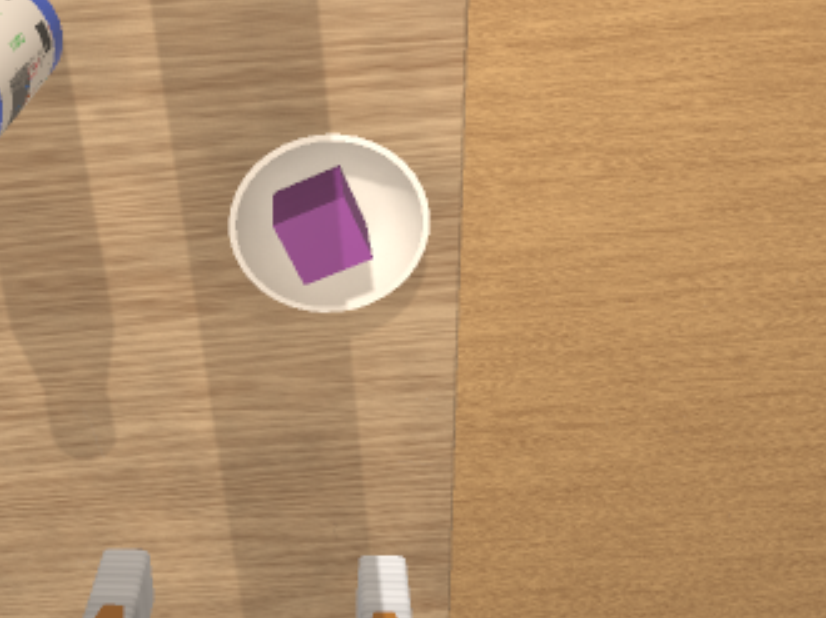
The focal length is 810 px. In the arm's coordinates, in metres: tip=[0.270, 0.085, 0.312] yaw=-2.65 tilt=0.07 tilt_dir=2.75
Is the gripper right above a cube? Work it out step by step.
Cube: at (321, 226)
Spot straight below the gripper: (273, 109)
Gap right in the image ≈ 0.020 m
Gap up in the image ≈ -0.037 m
Image right, in the arm's axes = (cos(yaw), sin(yaw)) = (cos(-2.65), sin(-2.65)) = (-0.882, -0.472)
Image up, in the arm's axes = (-sin(yaw), cos(yaw)) = (0.472, -0.882)
Move = gap right × image right + gap up × image up = 0.020 × (-0.882, -0.472) + (-0.037) × (0.472, -0.882) = (-0.035, 0.023) m
Target = tip + move = (0.270, 0.085) + (-0.035, 0.023) = (0.235, 0.108) m
Length of the move = √((-0.035)² + 0.023²) = 0.042 m
Lined up (within 0.02 m)? 0.042 ≥ 0.02, so no
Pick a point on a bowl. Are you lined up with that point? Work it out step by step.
Bowl: at (376, 201)
Spot straight below the gripper: (273, 109)
Gap right in the image ≈ 0.047 m
Gap up in the image ≈ -0.042 m
Image right, in the arm's axes = (cos(yaw), sin(yaw)) = (cos(-2.65), sin(-2.65)) = (-0.882, -0.472)
Image up, in the arm's axes = (-sin(yaw), cos(yaw)) = (0.472, -0.882)
Move = gap right × image right + gap up × image up = 0.047 × (-0.882, -0.472) + (-0.042) × (0.472, -0.882) = (-0.061, 0.015) m
Target = tip + move = (0.270, 0.085) + (-0.061, 0.015) = (0.209, 0.100) m
Length of the move = √((-0.061)² + 0.015²) = 0.063 m
Lined up (within 0.02 m)? 0.063 ≥ 0.02, so no
